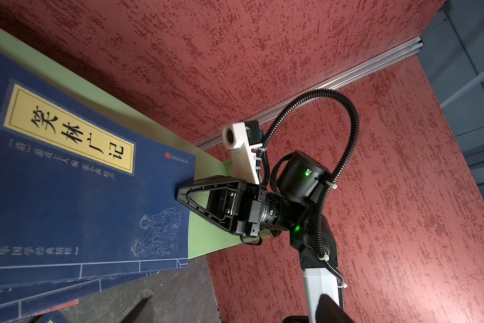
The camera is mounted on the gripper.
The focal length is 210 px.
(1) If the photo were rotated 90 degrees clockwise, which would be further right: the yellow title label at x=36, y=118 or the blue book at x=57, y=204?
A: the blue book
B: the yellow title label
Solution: B: the yellow title label
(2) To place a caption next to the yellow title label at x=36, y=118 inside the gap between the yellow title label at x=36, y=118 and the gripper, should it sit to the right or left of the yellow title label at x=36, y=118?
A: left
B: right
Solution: B: right
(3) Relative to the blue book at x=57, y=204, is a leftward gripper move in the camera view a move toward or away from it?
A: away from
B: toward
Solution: B: toward
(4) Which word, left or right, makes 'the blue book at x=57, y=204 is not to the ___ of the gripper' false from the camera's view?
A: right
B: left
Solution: B: left
